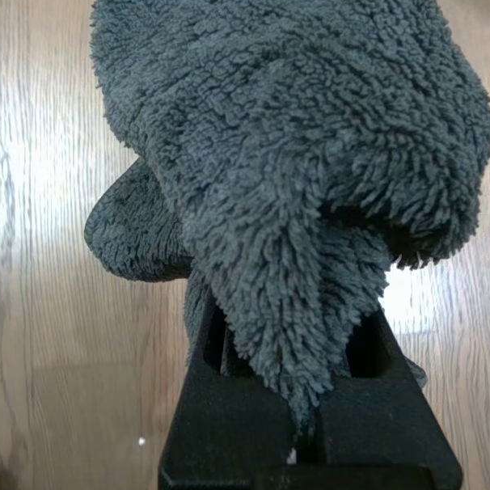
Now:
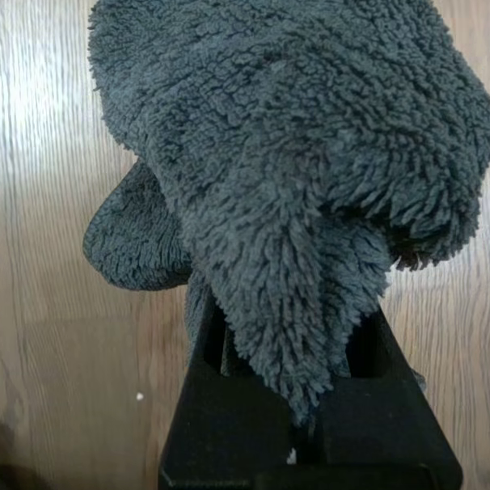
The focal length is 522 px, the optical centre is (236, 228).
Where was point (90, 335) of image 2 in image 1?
[95, 380]
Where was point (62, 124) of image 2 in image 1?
[77, 186]
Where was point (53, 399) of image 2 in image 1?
[57, 444]
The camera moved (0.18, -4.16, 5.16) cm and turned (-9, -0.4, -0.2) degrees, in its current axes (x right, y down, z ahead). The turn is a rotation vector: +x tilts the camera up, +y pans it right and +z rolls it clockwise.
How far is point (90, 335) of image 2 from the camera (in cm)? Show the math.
In image 1: (95, 380)
Lens distortion: small
Without the rotation = (95, 380) rotated by (9, 0.4, 0.2) degrees = (103, 294)
Disparity in y = 294 - 335 = -41 px
Pixels from centre = 294 - 228 = 66 px
Depth = (focal length · move down - pixels from centre · move ahead) / disparity = (522 · (-4.16) - 66 · 5.16) / (-41) = (-2171.52 - 340.56) / (-41) = -2512.08 / (-41) = 61.3 cm
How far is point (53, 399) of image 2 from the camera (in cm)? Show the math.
In image 1: (57, 444)
Lens distortion: small
Without the rotation = (57, 444) rotated by (9, 0.4, 0.2) degrees = (69, 352)
Disparity in y = 352 - 399 = -47 px
Pixels from centre = 352 - 228 = 124 px
Depth = (focal length · move down - pixels from centre · move ahead) / disparity = (522 · (-4.16) - 124 · 5.16) / (-47) = (-2171.52 - 639.84) / (-47) = -2811.36 / (-47) = 59.8 cm
